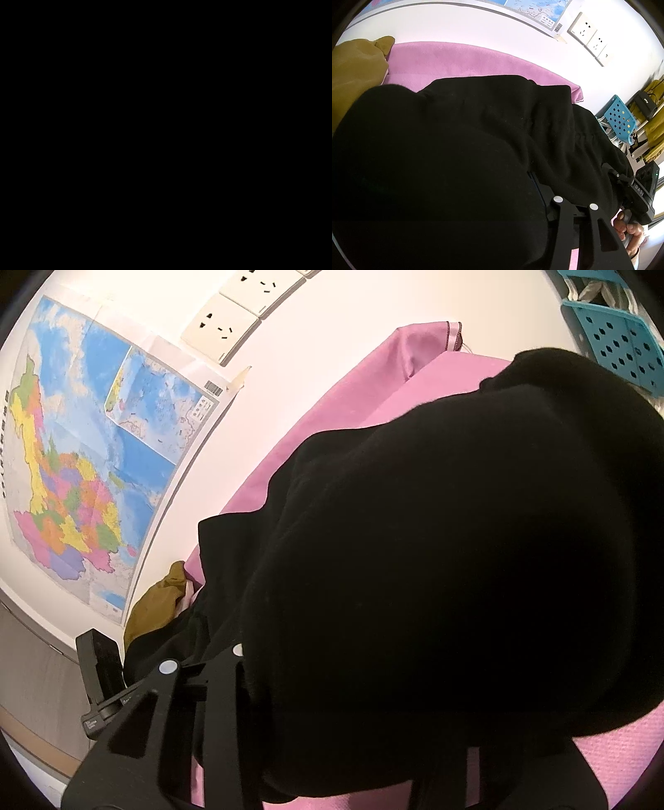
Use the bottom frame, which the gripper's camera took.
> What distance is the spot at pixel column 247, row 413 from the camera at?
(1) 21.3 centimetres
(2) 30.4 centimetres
2
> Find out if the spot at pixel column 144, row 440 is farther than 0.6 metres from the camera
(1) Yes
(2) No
2
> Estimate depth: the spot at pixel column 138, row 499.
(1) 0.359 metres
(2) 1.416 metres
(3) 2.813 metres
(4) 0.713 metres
1
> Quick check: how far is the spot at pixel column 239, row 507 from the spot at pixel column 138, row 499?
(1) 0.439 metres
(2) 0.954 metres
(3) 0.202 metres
3
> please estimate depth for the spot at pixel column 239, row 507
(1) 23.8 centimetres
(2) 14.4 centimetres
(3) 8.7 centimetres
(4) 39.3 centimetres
4
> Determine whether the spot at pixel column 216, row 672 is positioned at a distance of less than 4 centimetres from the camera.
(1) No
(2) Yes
1
